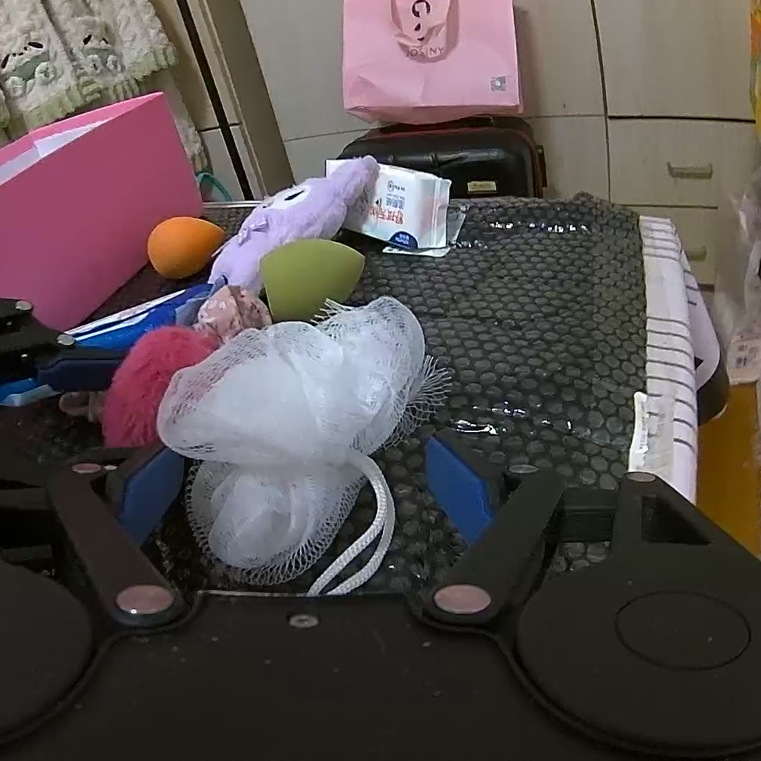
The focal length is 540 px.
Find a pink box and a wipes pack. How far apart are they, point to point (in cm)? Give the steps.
Pink box: at (51, 221), depth ≈ 31.2 cm
Wipes pack: at (404, 208), depth ≈ 29.2 cm
Offset across the image ≈ 21.6 cm
Depth offset = 31.2 - 29.2 = 2.0 cm
Distance = √(offset across the image² + depth offset²) = √(21.6² + 2.0²) = 21.7 cm
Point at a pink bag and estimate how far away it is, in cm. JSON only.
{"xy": [428, 42], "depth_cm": 79.9}
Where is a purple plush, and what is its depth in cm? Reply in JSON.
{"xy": [311, 208], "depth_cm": 29.7}
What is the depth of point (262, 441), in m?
0.12
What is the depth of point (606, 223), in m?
0.28
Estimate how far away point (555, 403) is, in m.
0.18
